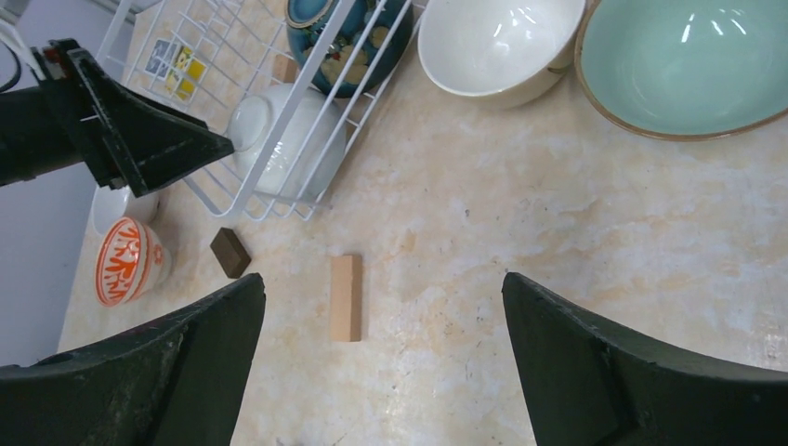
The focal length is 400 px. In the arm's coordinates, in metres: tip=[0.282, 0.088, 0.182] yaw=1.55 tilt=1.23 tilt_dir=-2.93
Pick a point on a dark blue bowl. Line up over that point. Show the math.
Dark blue bowl: at (305, 18)
Where the gripper would land: (515, 312)
Gap right in the image ~ -0.125 m
Gap up in the image ~ 0.238 m
Image right, in the arm's axes = (cos(yaw), sin(yaw)) = (cos(1.55), sin(1.55)) = (0.021, 1.000)
Image up, in the arm's axes = (-sin(yaw), cos(yaw)) = (-1.000, 0.021)
Move = gap right * image right + gap up * image up = -0.125 * (0.021, 1.000) + 0.238 * (-1.000, 0.021) = (-0.241, -0.120) m
Target = tip + move = (0.282, 0.088) + (-0.241, -0.120) = (0.041, -0.032) m
Distance to move = sqrt((-0.241)**2 + (-0.120)**2) = 0.269 m
Already lined up (within 0.02 m)? 0.269 >= 0.02, so no
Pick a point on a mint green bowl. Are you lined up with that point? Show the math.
Mint green bowl: at (682, 59)
Where the gripper would land: (515, 312)
Gap right in the image ~ 0.124 m
Gap up in the image ~ 0.148 m
Image right, in the arm's axes = (cos(yaw), sin(yaw)) = (cos(1.55), sin(1.55)) = (0.021, 1.000)
Image up, in the arm's axes = (-sin(yaw), cos(yaw)) = (-1.000, 0.021)
Move = gap right * image right + gap up * image up = 0.124 * (0.021, 1.000) + 0.148 * (-1.000, 0.021) = (-0.145, 0.127) m
Target = tip + move = (0.282, 0.088) + (-0.145, 0.127) = (0.137, 0.215) m
Distance to move = sqrt((-0.145)**2 + 0.127**2) = 0.193 m
Lined up (within 0.02 m)? 0.193 >= 0.02, so no
